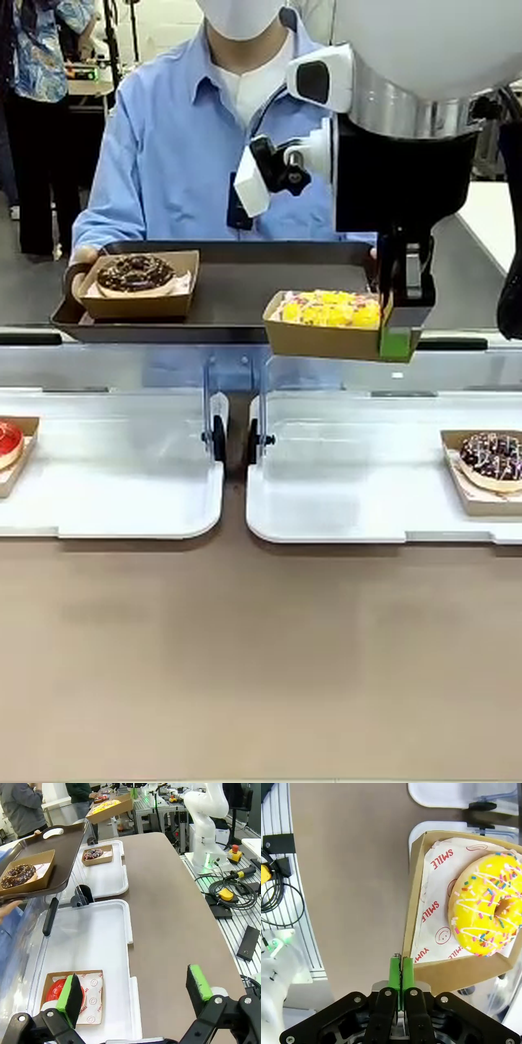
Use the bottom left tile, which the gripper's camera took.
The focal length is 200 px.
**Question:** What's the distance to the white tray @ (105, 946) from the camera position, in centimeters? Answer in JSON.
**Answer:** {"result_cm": 51.8}

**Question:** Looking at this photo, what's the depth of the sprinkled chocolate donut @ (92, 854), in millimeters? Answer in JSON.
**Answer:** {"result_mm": 854}

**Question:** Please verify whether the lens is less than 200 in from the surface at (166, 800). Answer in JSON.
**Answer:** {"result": true}

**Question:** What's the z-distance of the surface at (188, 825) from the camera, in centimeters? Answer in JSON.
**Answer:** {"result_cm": 226.9}

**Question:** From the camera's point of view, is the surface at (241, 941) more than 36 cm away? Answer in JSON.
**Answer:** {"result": true}

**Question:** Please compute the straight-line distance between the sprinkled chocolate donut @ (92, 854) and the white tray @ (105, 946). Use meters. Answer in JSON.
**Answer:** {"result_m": 0.501}

